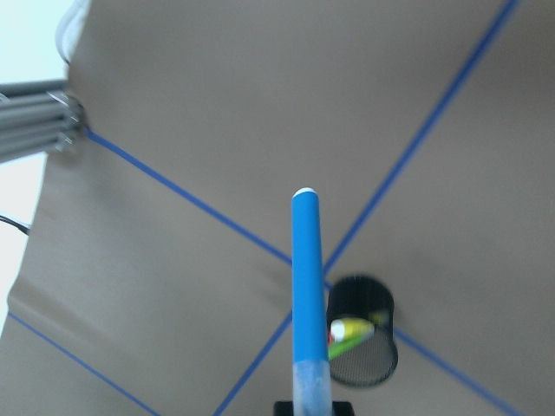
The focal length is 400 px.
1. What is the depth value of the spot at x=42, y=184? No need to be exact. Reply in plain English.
I'd say 579 millimetres.
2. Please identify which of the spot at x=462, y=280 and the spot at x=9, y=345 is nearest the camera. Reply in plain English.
The spot at x=462, y=280, by the look of it.
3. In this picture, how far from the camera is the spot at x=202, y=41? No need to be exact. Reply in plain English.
Somewhere near 450 millimetres.
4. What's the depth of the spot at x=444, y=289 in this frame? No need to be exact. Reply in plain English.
Close to 477 millimetres.
